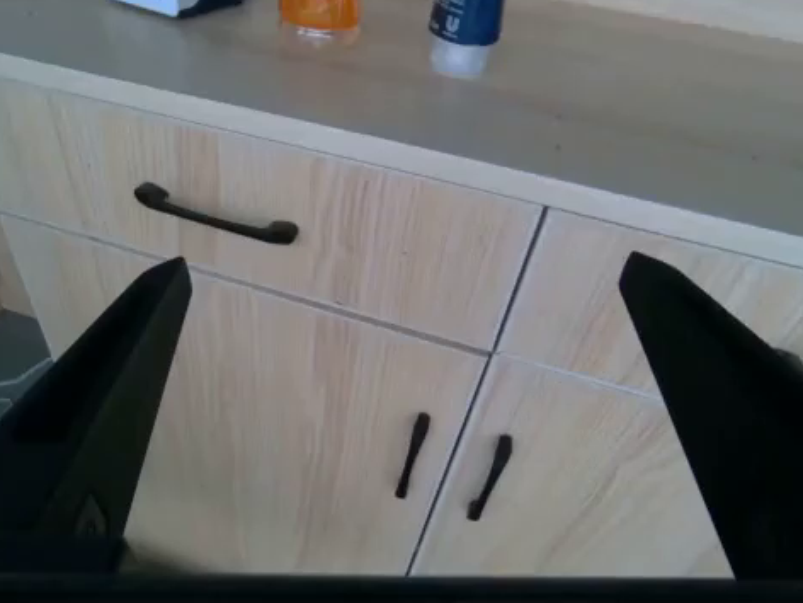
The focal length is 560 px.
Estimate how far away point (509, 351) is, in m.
0.412
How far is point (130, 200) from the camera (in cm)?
41.7
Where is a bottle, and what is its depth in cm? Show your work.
Pixel: (478, 21)
Opposite edges: (434, 34), (499, 34)
Size in pixels = 499 - 434 = 65 px
Real size: about 5.0 cm
Distance from the camera = focal length * real size / size in pixels = 560 * 5.0 / 65 = 43.1 cm
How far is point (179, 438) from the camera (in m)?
0.661
